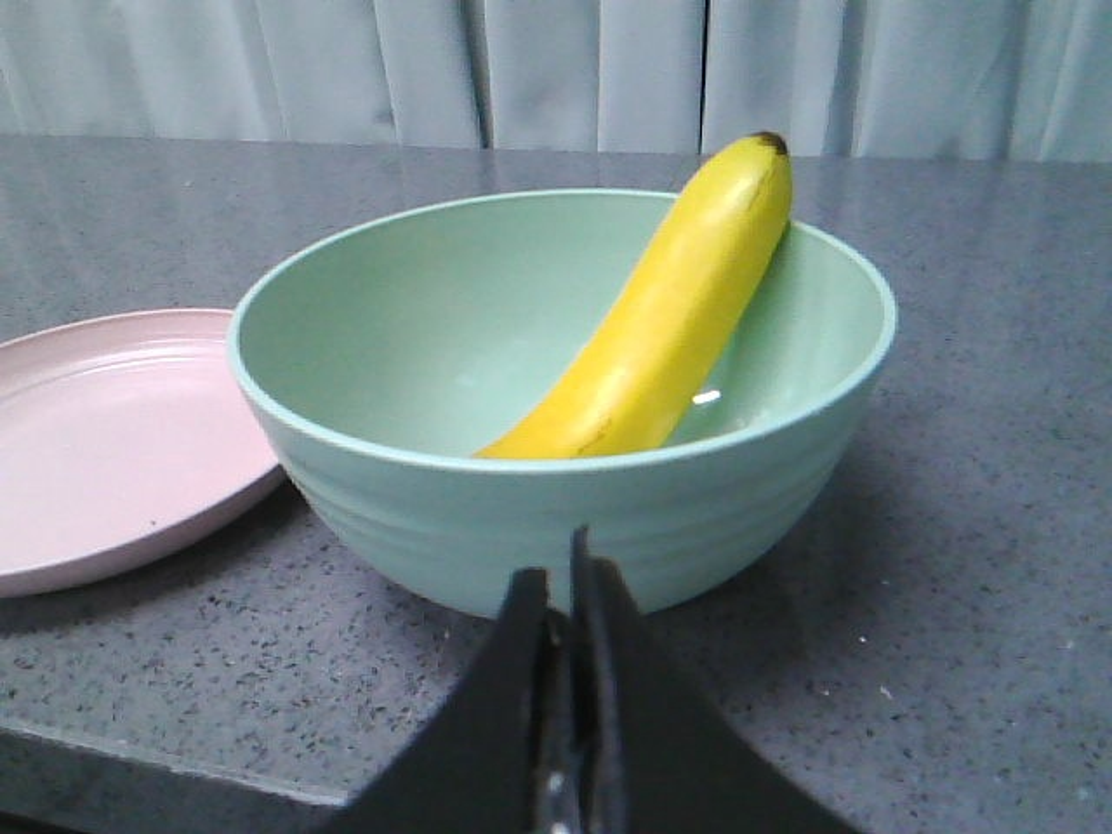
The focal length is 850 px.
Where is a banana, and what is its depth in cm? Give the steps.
Pixel: (628, 390)
Endpoints: (623, 291), (715, 363)
Size in pixels = √((715 − 623)² + (363 − 291)²) = 117 px
Actual size ≈ 4.1 cm
Depth = focal length × actual size ÷ size in pixels = 850 × 4.1 ÷ 117 = 29.8 cm
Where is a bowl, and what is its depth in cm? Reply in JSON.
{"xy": [403, 339], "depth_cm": 33.8}
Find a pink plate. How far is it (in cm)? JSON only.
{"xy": [132, 443], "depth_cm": 37.3}
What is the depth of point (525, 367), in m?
0.360
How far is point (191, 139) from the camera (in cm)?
85.7
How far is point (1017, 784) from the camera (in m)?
0.221
